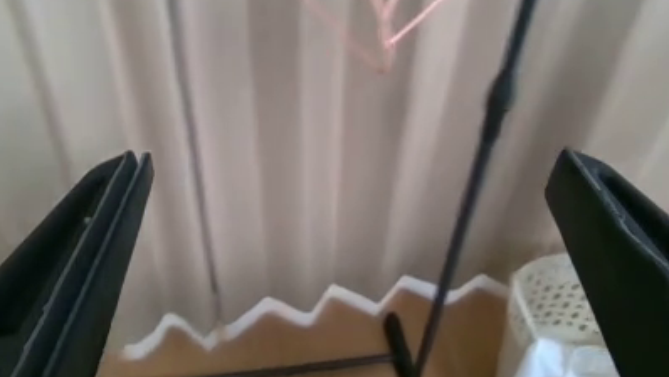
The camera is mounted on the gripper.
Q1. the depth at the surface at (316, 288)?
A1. 135.6 cm.

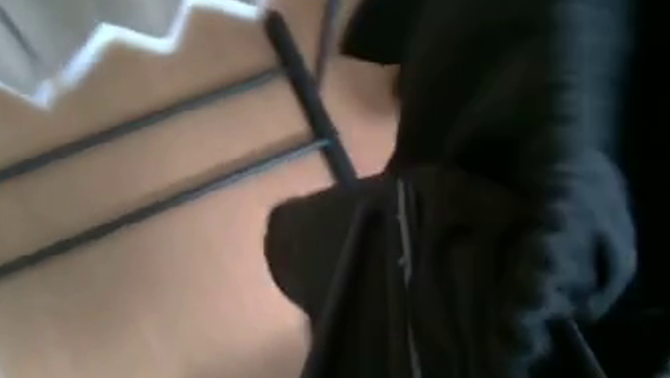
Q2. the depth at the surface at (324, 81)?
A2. 133.3 cm.

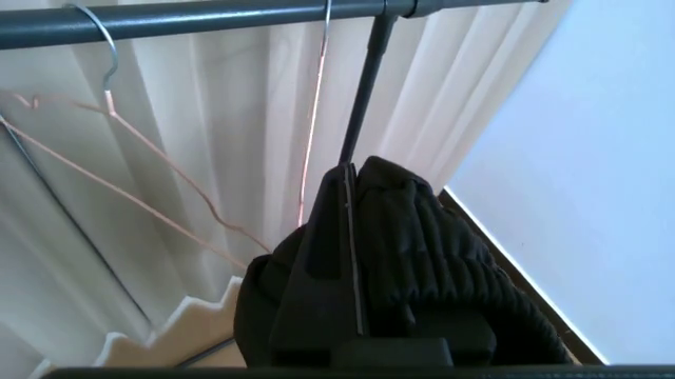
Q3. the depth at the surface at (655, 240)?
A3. 107.4 cm.

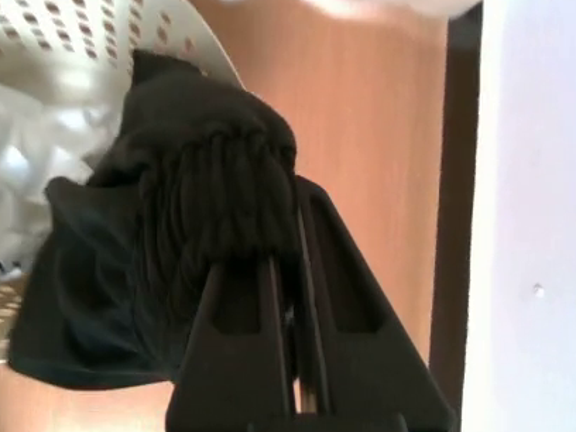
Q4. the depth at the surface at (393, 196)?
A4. 76.8 cm.

